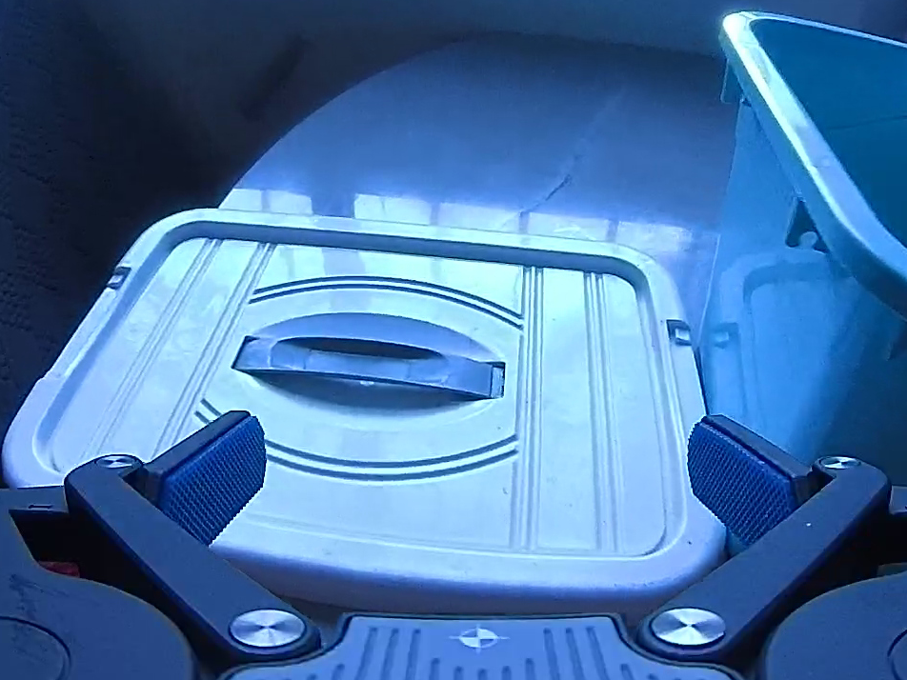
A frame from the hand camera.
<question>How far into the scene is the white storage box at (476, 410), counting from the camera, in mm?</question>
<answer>Approximately 318 millimetres.</answer>
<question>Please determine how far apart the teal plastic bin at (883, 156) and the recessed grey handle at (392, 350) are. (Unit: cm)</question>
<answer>Approximately 29.1 centimetres.</answer>
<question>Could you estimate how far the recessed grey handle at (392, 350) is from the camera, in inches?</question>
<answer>Approximately 13.7 inches.</answer>
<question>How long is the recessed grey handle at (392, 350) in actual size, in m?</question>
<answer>Approximately 0.131 metres.</answer>
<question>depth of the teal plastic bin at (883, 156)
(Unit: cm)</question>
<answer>Approximately 35.8 centimetres.</answer>
